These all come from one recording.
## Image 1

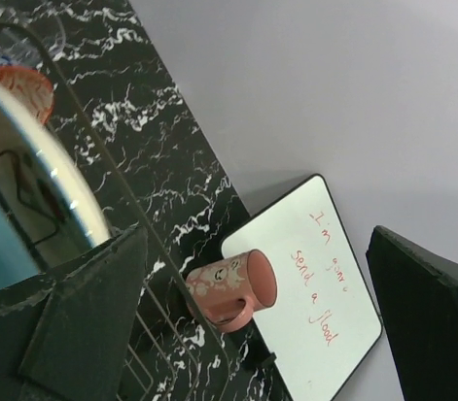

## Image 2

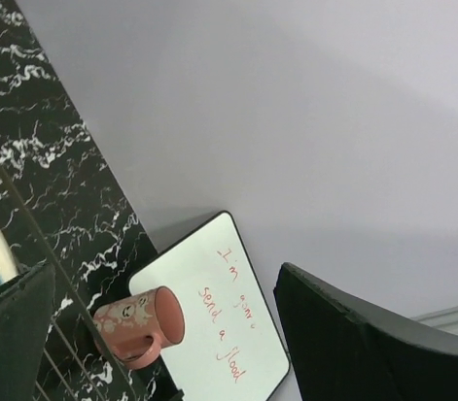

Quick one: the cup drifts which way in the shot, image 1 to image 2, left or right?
left
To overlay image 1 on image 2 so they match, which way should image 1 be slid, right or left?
left
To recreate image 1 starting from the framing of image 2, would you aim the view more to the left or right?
left
